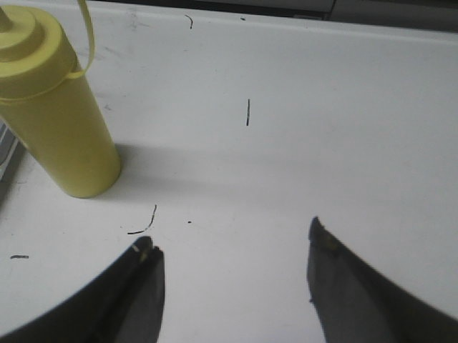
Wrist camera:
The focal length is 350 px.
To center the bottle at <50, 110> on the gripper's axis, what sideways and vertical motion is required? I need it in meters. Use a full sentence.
To line the gripper up with the bottle at <50, 110> in its own frame, it should move 0.117 meters left and 0.023 meters up.
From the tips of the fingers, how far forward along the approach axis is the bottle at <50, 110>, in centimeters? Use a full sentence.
The along-axis distance from the fingertips to the bottle at <50, 110> works out to 12.5 centimeters.
